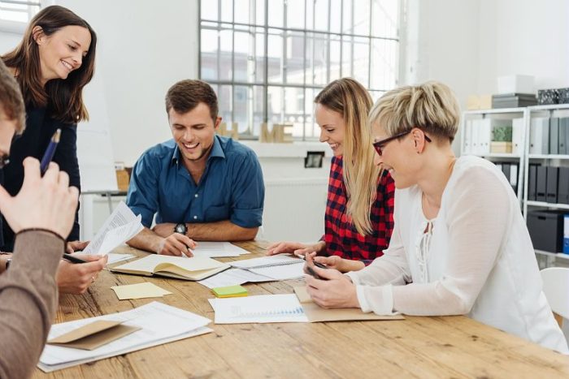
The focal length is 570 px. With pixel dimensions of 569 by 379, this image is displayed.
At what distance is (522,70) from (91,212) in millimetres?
4140

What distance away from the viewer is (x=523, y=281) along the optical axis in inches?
57.0

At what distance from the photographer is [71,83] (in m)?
2.43

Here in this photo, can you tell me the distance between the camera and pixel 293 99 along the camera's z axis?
5453 mm

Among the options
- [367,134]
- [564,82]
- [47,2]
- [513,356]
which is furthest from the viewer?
[564,82]

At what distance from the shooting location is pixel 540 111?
17.0ft

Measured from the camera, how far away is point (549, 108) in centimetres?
485

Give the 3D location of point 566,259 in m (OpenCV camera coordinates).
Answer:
(2.48, 0.61, 4.99)

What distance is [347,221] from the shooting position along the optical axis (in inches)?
88.6

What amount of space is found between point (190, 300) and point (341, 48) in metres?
4.59

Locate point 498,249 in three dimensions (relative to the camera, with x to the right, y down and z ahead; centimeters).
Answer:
(53, 15, 142)

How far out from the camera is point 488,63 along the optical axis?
5.88 metres

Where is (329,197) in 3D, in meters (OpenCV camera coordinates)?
(0.19, 0.03, 2.42)

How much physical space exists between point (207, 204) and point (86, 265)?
1.10 m

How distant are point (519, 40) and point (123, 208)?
4.81 meters

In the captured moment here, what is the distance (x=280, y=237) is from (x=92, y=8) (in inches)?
94.9

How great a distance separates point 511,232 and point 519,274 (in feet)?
0.37

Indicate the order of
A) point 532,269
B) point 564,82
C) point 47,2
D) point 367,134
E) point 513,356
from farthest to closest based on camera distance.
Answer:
point 564,82, point 47,2, point 367,134, point 532,269, point 513,356

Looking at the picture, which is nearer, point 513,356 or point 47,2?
point 513,356

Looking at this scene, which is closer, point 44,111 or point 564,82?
point 44,111

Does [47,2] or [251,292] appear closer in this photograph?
[251,292]

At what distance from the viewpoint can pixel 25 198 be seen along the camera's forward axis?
0.83m

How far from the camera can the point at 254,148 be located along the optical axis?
16.1ft
